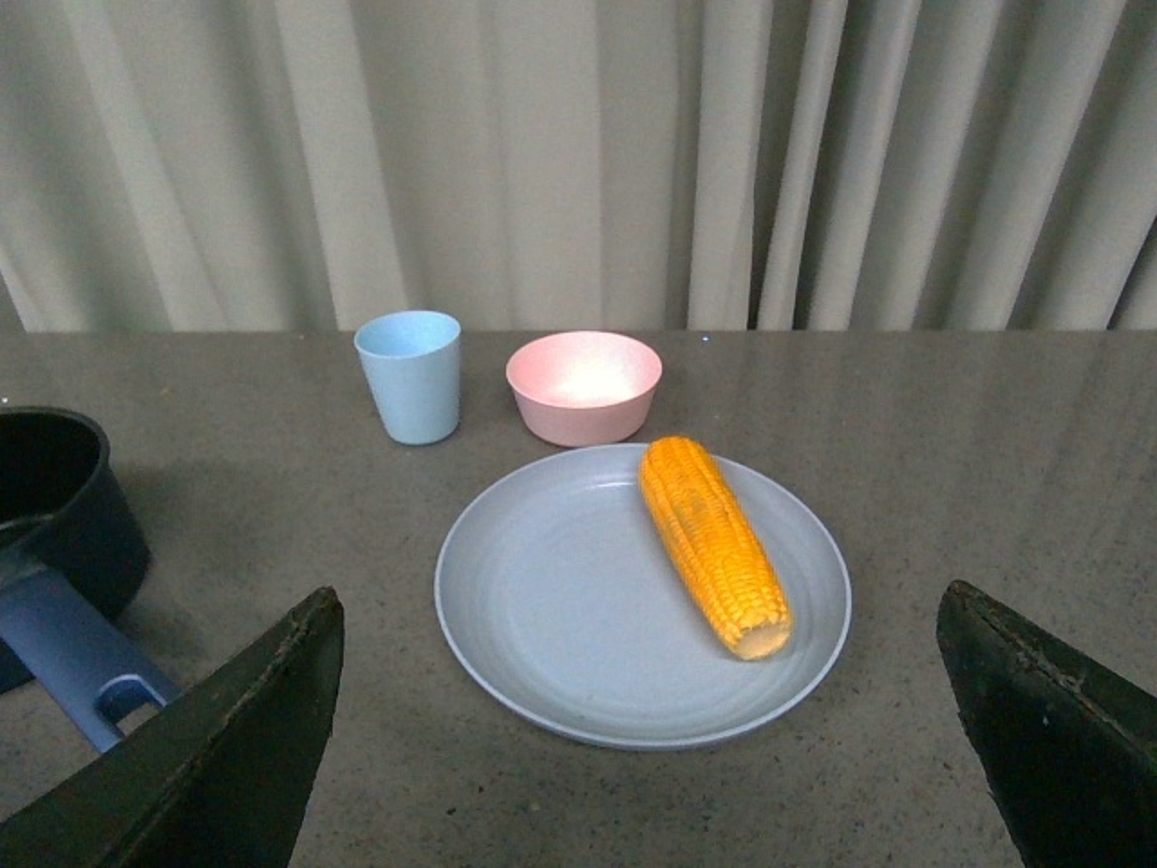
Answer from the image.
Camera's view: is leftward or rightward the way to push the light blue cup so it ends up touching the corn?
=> rightward
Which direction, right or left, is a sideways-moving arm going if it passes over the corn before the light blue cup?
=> left
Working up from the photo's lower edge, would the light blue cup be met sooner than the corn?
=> no
